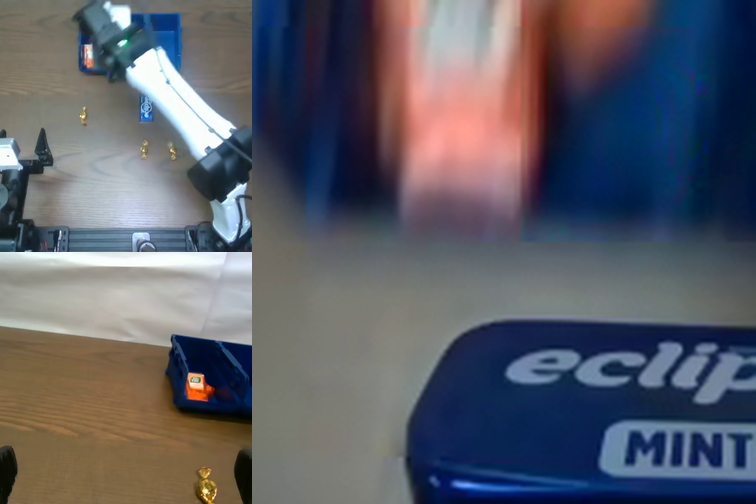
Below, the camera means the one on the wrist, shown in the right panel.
What's the distance from my viewpoint to the surface at (320, 196)? Report lengths in mm. A rough figure will do. Answer in JSON.
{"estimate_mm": 279}
Between the surface at (414, 45) and the surface at (327, 354), how much farther out is the latter? Report lengths in mm. A rough figure will do. Answer in JSON.
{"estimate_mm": 54}
What's the camera's distance to the surface at (398, 397)? Report lengths in mm. A rough figure will do. Answer in JSON.
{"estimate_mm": 321}
Work out how far the surface at (414, 323) is from the camera's viewpoint. Report lengths in mm. A rough figure will do. Answer in JSON.
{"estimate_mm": 321}
Depth reading at the surface at (368, 451)? Report lengths in mm. A rough figure will do. Answer in JSON.
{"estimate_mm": 322}
Say the depth of the surface at (344, 425). Report lengths in mm. A rough figure will do. Answer in JSON.
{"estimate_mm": 324}
